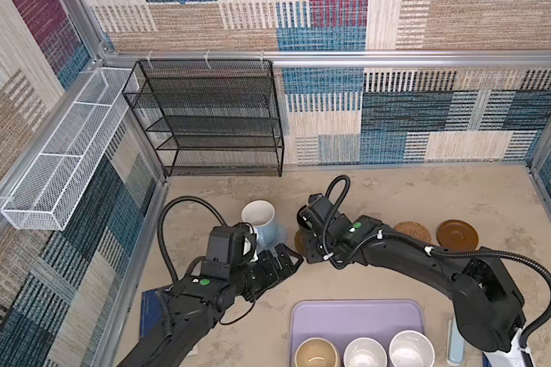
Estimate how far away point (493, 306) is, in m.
0.55
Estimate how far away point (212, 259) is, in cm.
64.9
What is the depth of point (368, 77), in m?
1.03
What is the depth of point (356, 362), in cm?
85.0
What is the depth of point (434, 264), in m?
0.58
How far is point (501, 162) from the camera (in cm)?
127.5
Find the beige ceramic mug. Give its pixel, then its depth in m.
(317, 361), 0.850 m
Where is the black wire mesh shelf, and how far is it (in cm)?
(203, 117), 111.9 cm
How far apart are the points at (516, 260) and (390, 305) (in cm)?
47.5
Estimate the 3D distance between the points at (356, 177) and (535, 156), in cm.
56.8
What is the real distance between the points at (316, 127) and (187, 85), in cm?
36.6
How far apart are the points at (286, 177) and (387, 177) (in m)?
0.31
